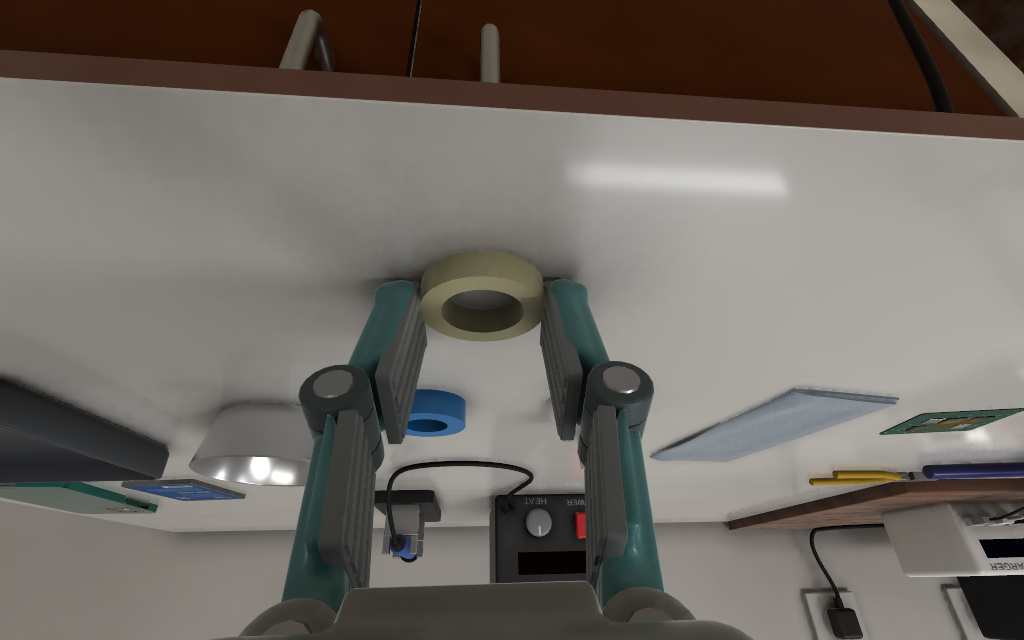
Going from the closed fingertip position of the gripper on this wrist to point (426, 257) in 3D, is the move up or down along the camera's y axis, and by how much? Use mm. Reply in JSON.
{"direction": "up", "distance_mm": 24}

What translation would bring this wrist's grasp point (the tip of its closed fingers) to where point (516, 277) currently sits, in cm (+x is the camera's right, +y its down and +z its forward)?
(1.0, -1.8, -0.7)

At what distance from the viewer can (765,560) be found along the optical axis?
76.2cm

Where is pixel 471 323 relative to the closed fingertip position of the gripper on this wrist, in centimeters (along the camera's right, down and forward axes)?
(-0.5, -0.5, 1.8)

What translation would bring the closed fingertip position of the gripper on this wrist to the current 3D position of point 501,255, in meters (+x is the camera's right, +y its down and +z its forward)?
(0.006, -0.024, -0.006)

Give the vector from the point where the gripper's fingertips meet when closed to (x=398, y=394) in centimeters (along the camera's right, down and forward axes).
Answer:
(-1.9, 1.2, -2.6)

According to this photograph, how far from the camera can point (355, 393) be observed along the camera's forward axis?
0.098m

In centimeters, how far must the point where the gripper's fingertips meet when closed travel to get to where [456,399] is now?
9.9

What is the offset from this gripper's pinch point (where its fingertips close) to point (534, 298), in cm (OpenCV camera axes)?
(1.5, -1.2, 0.0)

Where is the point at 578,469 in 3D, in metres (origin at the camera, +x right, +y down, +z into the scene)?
(0.057, 0.128, 0.389)

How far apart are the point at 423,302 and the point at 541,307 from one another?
36 mm

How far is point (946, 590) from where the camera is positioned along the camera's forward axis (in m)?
0.756

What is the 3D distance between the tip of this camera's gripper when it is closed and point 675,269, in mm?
63

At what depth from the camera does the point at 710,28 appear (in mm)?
326

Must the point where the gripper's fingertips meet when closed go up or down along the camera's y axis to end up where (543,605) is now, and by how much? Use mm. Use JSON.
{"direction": "down", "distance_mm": 29}

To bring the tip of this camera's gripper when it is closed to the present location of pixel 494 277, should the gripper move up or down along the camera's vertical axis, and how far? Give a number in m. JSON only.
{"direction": "up", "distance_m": 0.018}

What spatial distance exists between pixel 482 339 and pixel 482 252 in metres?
0.038

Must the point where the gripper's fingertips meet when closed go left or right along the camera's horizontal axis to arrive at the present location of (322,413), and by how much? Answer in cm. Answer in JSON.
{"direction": "left", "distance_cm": 3.1}

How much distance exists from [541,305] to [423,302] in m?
0.036

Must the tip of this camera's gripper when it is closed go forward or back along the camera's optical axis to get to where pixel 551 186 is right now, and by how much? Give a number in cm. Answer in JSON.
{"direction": "back", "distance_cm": 2.6}
